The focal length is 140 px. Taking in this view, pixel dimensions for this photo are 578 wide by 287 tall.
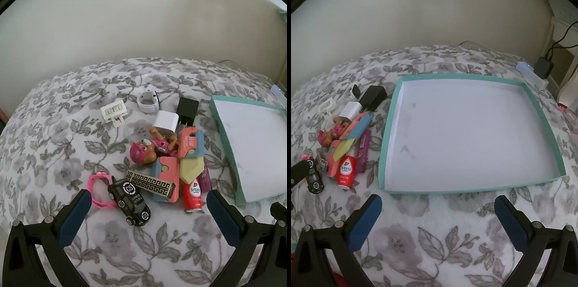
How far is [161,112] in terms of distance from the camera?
25.2 centimetres

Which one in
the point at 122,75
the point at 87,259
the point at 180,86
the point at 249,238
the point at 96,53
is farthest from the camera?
the point at 96,53

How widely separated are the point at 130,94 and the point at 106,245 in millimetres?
332

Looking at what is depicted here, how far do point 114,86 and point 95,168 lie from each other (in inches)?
9.89

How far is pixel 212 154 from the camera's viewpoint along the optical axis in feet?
0.728

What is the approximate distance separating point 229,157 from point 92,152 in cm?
25.2

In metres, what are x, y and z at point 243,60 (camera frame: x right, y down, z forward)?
(0.441, -0.384, 0.400)

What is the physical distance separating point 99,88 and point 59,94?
0.185 meters

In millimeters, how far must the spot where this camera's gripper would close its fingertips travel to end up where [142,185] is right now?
54

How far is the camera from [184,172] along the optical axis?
176 millimetres

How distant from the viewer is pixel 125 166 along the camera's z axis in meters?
0.229

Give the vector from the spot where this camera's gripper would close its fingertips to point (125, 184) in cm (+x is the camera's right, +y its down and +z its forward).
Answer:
(-2.9, 1.2, 4.7)

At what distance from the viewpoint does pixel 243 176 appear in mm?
187

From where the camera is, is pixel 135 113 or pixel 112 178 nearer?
pixel 112 178

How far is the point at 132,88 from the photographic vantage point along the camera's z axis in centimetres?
34.3

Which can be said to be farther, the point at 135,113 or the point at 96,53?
the point at 96,53

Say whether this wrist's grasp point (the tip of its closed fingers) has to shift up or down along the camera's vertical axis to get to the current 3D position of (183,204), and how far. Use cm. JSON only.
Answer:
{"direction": "down", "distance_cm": 4.8}

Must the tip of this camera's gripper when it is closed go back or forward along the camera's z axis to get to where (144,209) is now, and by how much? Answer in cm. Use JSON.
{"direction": "forward", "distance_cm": 4.2}

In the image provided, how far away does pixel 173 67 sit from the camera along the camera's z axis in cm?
40.1

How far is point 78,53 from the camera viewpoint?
476mm

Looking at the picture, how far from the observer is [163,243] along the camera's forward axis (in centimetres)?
15.3

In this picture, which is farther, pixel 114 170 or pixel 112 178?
pixel 114 170

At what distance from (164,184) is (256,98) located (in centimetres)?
40.3

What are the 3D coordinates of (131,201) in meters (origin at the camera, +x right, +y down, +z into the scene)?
(-0.016, 0.074, 0.162)

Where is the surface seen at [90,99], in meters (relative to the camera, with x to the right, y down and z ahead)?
(-0.150, -0.124, 0.349)

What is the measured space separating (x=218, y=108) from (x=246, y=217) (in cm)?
27.8

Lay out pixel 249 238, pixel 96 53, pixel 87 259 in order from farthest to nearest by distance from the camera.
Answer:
pixel 96 53 → pixel 87 259 → pixel 249 238
